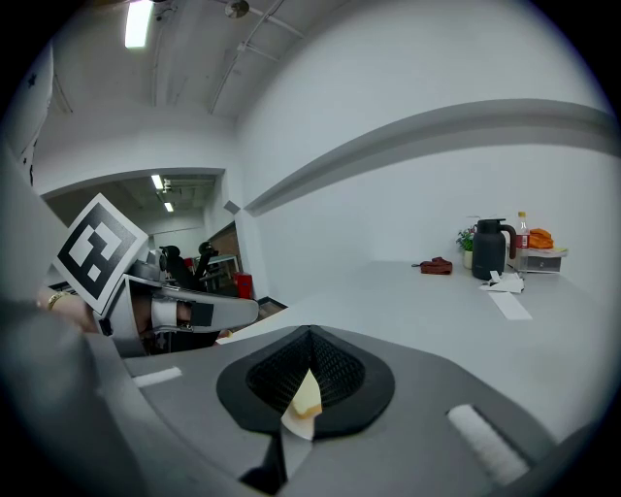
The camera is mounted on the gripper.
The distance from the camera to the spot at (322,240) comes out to 114 cm.
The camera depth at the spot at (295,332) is 10 cm.
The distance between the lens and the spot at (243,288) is 184 cm.
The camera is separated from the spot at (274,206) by 154 cm.
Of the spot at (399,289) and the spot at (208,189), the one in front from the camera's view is the spot at (399,289).
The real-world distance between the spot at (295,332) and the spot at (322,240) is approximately 105 cm.
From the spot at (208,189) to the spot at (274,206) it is 385 cm.
